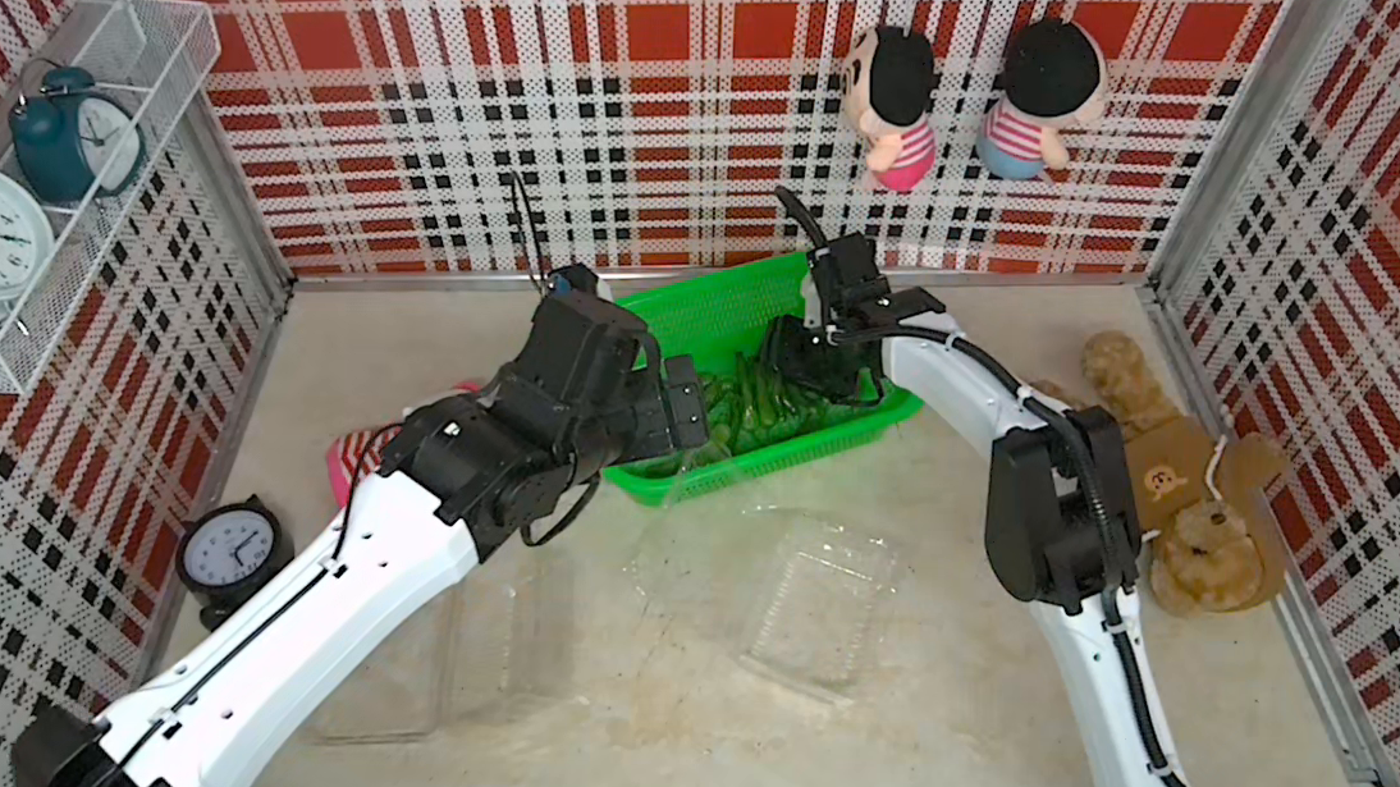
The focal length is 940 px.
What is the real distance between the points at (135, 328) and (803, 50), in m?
0.77
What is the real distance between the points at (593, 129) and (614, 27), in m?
0.14
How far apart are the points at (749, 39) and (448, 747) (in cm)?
78.2
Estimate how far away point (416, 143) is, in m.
1.13
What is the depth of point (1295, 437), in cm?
103.1
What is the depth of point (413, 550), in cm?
47.4
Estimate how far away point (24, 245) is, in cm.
68.2
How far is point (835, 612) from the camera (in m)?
0.95
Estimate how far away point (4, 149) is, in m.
0.73
